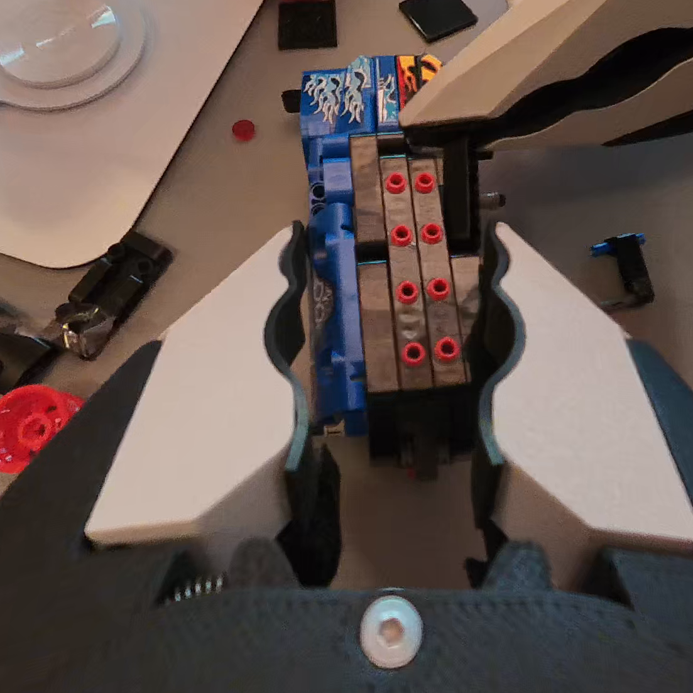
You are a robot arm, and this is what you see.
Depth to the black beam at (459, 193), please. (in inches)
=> 5.3 in.
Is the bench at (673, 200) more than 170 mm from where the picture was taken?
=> Yes.
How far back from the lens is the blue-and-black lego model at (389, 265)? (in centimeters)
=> 13.0 cm.
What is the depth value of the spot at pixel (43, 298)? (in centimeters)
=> 23.5 cm.
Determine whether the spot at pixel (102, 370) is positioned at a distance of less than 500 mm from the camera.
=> Yes.
